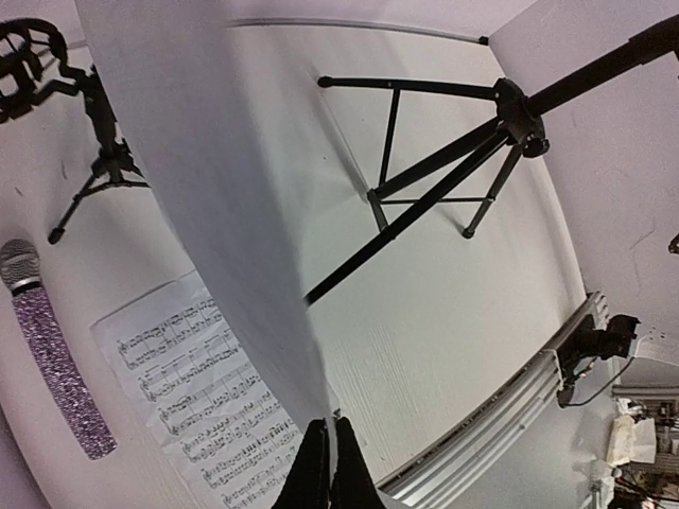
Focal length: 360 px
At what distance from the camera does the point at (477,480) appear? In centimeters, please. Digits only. 49.1
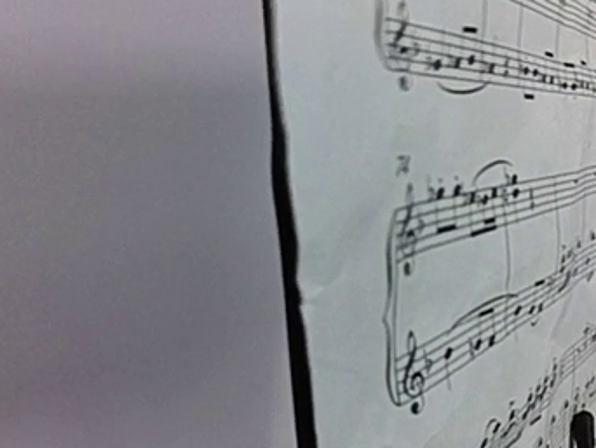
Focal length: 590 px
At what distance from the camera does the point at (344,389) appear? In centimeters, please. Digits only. 6.9
